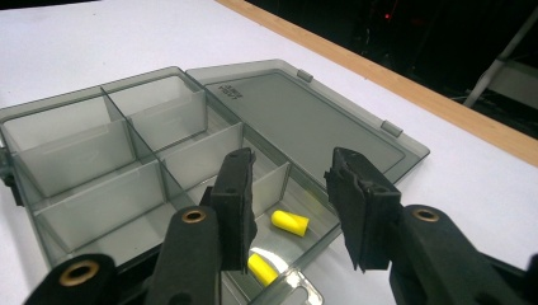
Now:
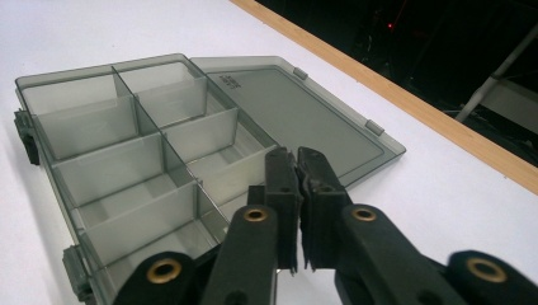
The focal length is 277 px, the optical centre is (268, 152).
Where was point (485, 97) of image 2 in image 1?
[492, 80]
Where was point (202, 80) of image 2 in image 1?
[200, 94]
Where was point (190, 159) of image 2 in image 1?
[193, 185]
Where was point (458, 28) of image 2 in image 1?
[458, 13]
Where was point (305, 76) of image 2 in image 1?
[310, 78]
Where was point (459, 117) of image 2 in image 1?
[467, 104]
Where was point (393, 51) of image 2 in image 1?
[393, 42]
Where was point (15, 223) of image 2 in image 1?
[0, 277]
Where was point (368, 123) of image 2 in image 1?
[384, 125]
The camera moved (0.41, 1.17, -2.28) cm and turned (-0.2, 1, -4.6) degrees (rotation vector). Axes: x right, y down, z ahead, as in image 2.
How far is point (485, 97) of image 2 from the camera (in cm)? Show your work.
Same point in image 1: (492, 80)
Lens distortion: small
Without the rotation = (492, 80) rotated by (0.2, -1, 4.6) degrees = (489, 98)
Parallax in x = 489 - 485 = 4 px, too small to triangulate
Depth ~ 135.3 cm
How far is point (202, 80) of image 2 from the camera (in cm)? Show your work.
Same point in image 1: (200, 94)
Lens distortion: small
Without the rotation = (200, 94) rotated by (0.2, -1, 4.6) degrees = (200, 87)
Parallax in y = 87 - 80 = 7 px, too small to triangulate
Depth ~ 24.1 cm
